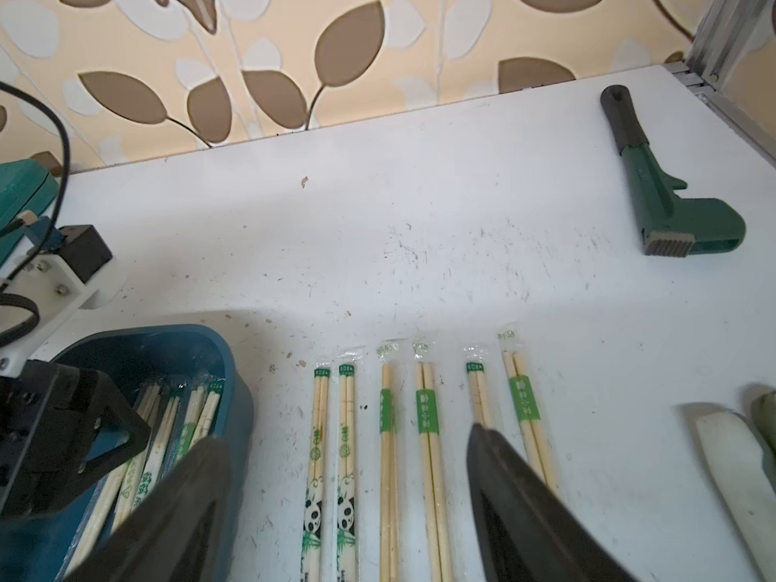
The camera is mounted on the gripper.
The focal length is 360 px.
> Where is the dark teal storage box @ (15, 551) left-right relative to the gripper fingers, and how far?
Left 0.217 m
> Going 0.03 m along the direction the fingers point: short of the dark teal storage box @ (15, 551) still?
Yes
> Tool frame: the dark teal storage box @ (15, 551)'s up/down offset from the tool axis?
Down 0.184 m
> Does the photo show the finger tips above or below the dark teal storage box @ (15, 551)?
Above
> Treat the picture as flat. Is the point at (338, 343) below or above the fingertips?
Above
